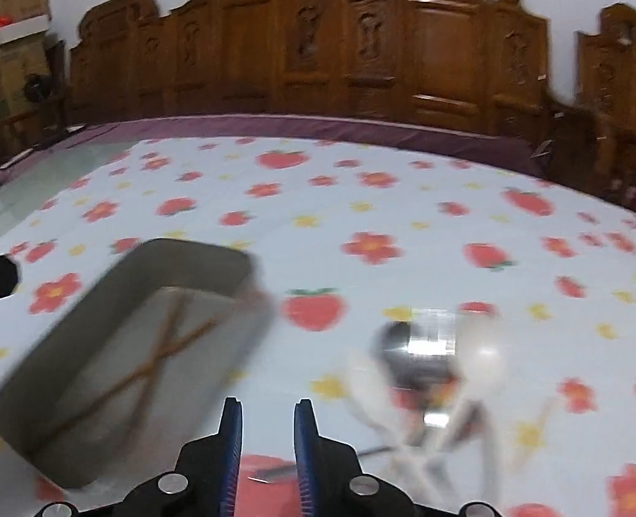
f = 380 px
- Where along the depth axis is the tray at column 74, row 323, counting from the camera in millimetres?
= 241
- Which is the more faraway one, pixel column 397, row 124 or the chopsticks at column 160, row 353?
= pixel column 397, row 124
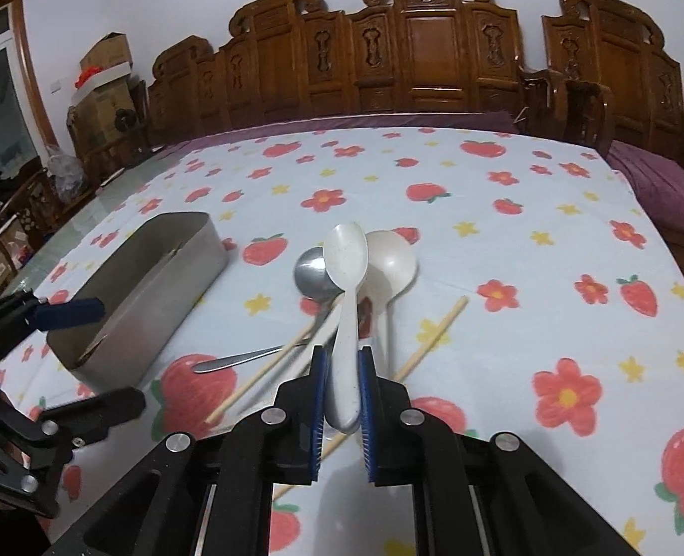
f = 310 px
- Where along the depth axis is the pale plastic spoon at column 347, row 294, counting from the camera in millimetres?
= 167
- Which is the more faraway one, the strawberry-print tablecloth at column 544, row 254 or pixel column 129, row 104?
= pixel column 129, row 104
